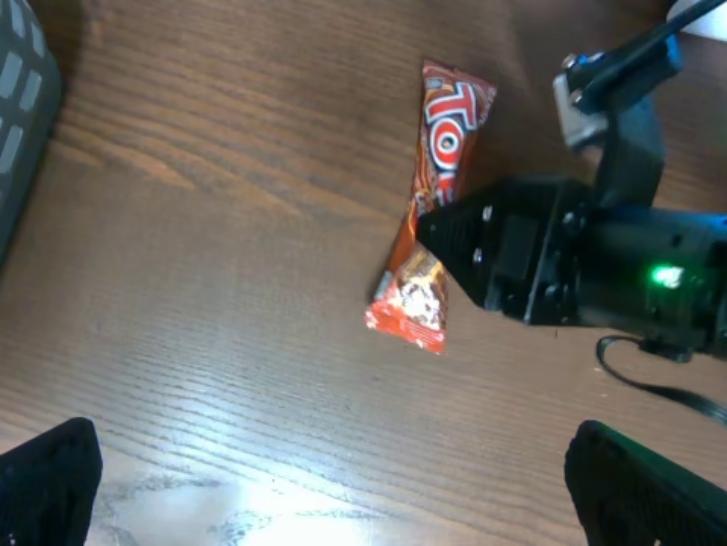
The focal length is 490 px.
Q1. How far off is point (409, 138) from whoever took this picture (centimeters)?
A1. 32.9 centimeters

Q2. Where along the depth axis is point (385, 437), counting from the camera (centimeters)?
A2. 32.9 centimeters

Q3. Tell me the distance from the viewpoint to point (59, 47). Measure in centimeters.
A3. 30.3 centimeters

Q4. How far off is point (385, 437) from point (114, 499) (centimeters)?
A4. 18.3 centimeters

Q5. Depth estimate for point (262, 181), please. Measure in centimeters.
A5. 31.8 centimeters

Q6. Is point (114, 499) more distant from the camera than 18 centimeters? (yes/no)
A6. yes

